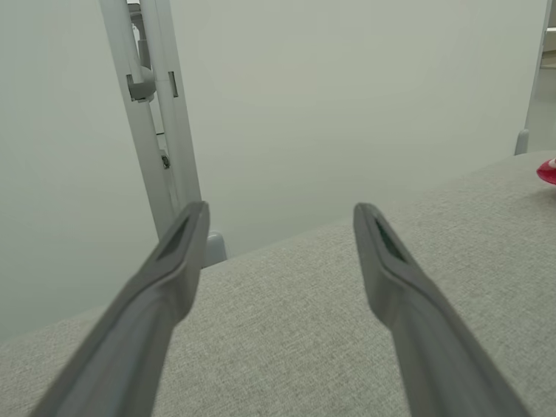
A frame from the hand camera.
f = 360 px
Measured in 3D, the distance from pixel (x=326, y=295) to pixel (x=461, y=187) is 25.9cm.
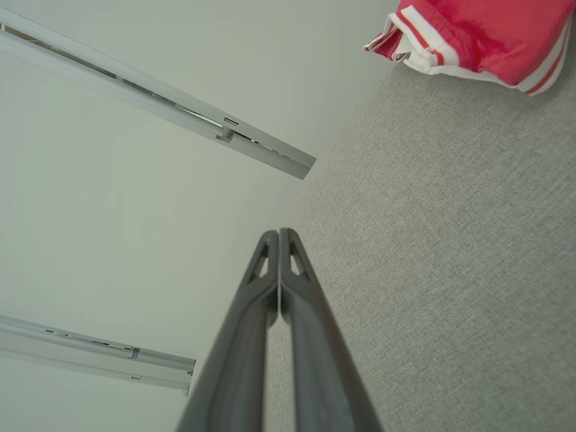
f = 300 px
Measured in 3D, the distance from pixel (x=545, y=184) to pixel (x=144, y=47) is 70.6cm.
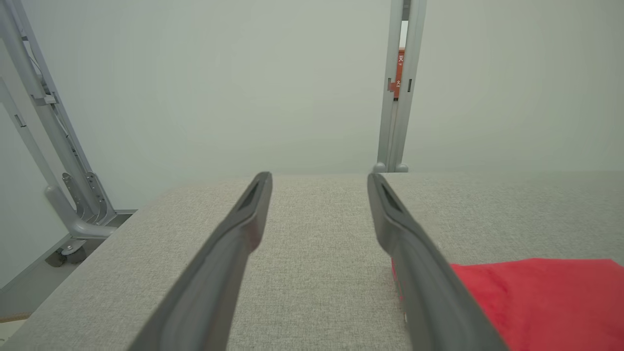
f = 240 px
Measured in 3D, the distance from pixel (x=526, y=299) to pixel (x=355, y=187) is 25.7cm.
